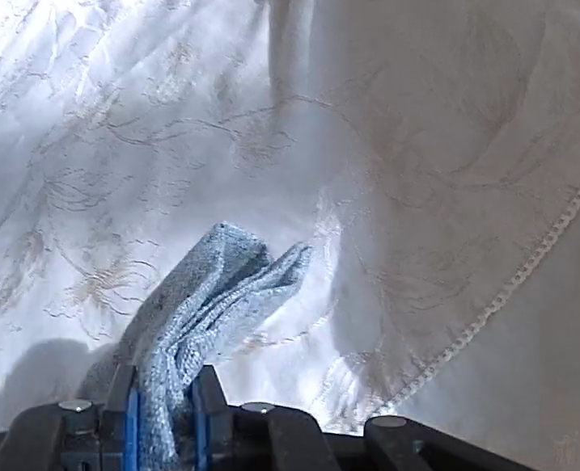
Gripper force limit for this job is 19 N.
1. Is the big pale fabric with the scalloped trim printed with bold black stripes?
No, it has a faint floral, vine-like pattern rather than black stripes.
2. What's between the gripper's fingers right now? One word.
Cloth
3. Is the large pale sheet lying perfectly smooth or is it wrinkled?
It's wrinkled, with visible creases toward the top left.
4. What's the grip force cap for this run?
The grip force cap is 19 N.
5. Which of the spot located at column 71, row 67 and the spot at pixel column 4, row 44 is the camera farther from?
The spot at pixel column 4, row 44.
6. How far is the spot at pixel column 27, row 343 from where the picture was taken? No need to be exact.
363 millimeters.
